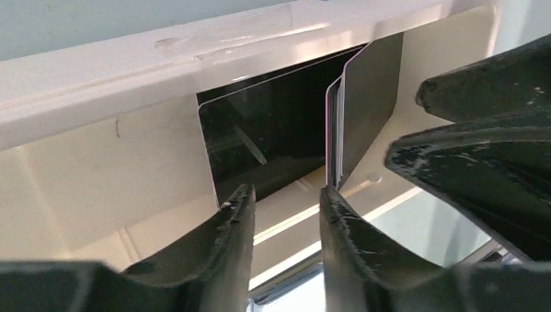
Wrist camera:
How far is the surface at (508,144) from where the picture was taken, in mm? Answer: 112 mm
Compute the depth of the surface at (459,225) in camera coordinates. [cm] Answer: 42.1 cm
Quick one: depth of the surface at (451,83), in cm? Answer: 16.0 cm
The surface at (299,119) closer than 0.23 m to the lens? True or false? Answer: true
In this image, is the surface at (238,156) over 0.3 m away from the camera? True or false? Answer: false
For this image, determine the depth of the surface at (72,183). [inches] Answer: 6.5 in
